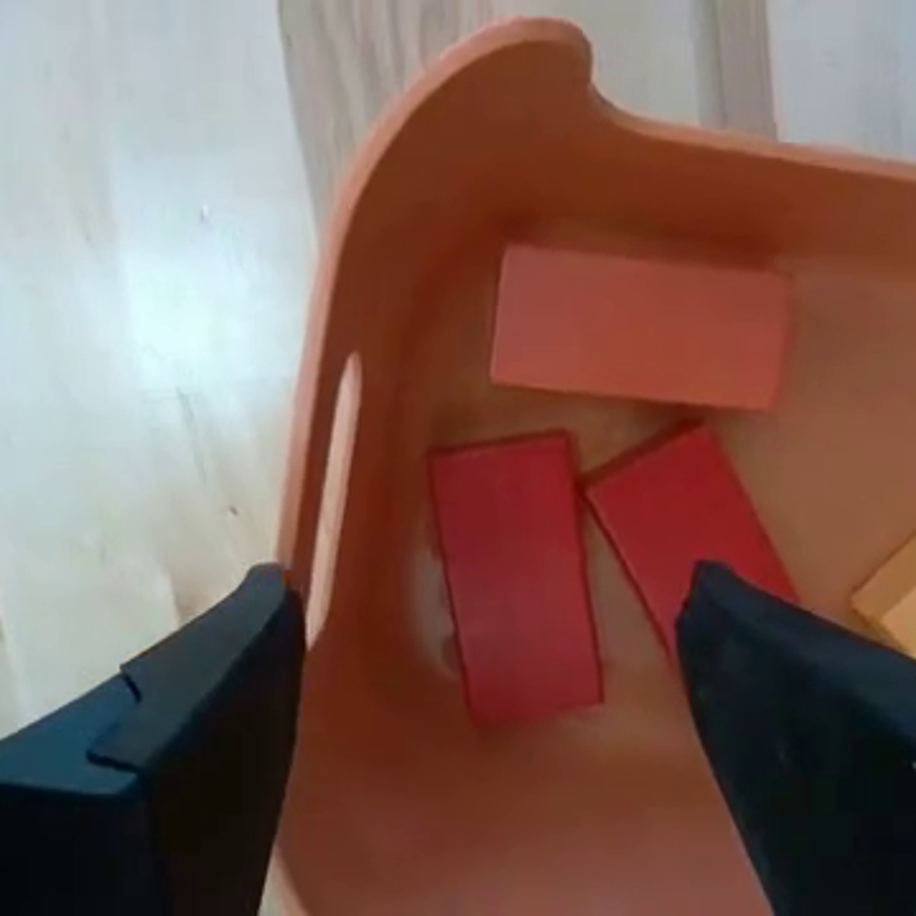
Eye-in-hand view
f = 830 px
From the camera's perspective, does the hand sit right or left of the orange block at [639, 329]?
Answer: left
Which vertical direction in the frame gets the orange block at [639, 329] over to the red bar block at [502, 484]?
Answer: down
